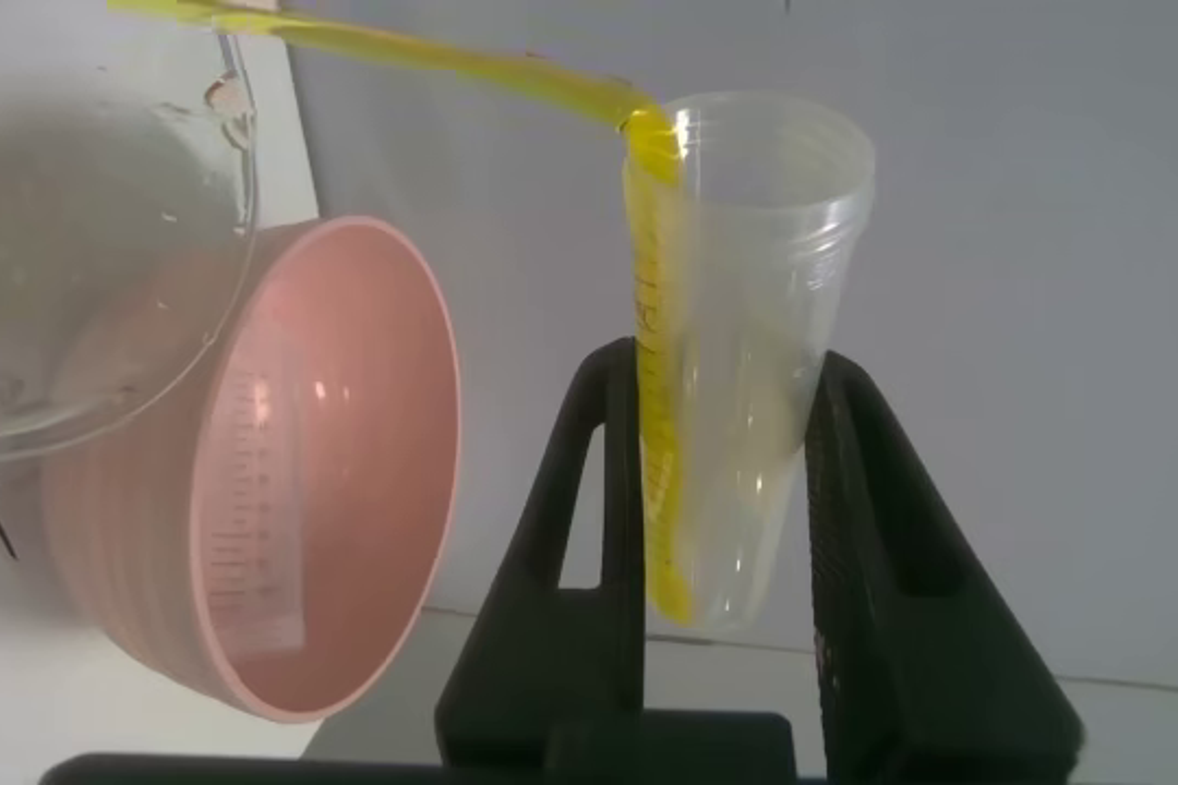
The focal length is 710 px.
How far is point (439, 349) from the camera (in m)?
0.271
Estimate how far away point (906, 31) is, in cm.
25.4
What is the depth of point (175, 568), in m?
0.147
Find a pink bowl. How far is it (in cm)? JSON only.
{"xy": [273, 472], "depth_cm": 24.6}
